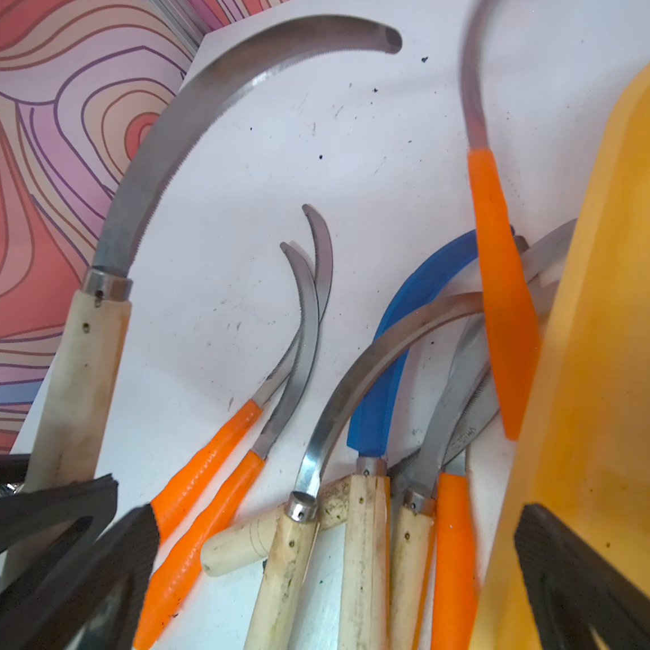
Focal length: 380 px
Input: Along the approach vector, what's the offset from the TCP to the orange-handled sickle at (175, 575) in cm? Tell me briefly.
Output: Around 9.8 cm to go.
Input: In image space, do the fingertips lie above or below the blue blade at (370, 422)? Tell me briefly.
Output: In the 2D image, the fingertips are below the blue blade at (370, 422).
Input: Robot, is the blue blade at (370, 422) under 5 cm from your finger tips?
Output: no
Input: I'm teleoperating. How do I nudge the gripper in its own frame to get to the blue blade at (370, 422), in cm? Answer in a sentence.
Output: Using the gripper's own axes, the move from the fingertips to the blue blade at (370, 422) is 1.6 cm to the right, 6.5 cm down and 10.8 cm forward.
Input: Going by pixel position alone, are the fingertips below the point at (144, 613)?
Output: No.
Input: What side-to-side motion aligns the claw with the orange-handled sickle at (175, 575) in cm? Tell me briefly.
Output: For the orange-handled sickle at (175, 575): 11.9 cm to the left.
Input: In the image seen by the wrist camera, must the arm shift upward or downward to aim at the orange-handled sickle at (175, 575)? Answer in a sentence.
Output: Go down.
